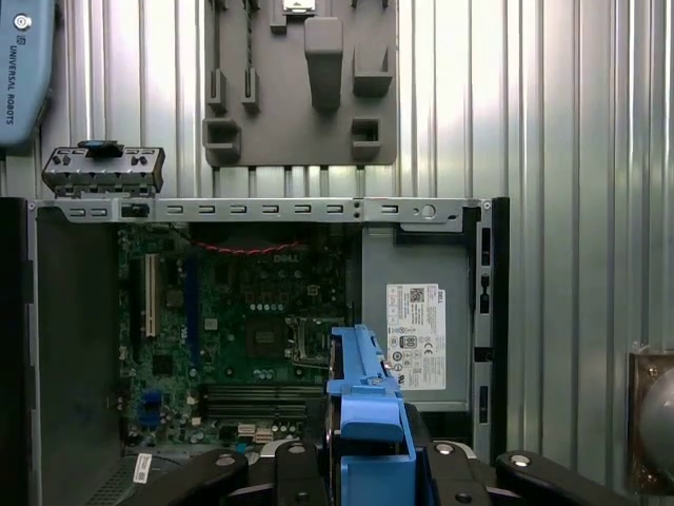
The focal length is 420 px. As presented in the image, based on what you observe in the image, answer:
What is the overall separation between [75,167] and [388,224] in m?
0.249

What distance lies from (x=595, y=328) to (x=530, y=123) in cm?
24.0

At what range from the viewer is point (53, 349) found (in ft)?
1.036

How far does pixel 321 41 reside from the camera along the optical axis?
0.311 meters

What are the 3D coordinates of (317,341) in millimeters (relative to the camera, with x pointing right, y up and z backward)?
(-21, -87, -440)

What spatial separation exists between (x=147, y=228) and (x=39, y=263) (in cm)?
15.1

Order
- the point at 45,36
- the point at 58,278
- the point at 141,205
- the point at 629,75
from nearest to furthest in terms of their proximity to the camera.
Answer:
the point at 141,205 < the point at 58,278 < the point at 45,36 < the point at 629,75

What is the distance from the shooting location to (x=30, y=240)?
29.2cm

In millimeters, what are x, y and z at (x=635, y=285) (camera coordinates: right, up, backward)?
(334, -30, -461)

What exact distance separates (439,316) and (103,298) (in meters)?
0.328

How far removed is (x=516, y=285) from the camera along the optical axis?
0.461 meters

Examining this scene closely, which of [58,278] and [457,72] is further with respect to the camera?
[457,72]

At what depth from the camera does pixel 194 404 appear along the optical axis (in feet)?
1.444

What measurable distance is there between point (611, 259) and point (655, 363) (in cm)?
12.4

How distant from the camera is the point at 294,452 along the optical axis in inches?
4.21

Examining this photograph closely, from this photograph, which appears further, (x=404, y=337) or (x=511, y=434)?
(x=511, y=434)

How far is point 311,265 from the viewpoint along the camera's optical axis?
0.440m

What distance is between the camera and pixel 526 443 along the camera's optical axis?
1.528 ft

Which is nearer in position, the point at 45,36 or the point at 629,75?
the point at 45,36

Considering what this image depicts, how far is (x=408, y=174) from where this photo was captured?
0.459 m

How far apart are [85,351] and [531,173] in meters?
0.485

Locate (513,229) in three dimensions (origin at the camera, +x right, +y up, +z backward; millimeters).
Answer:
(195, 33, -460)

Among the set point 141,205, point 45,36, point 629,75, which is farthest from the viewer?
point 629,75
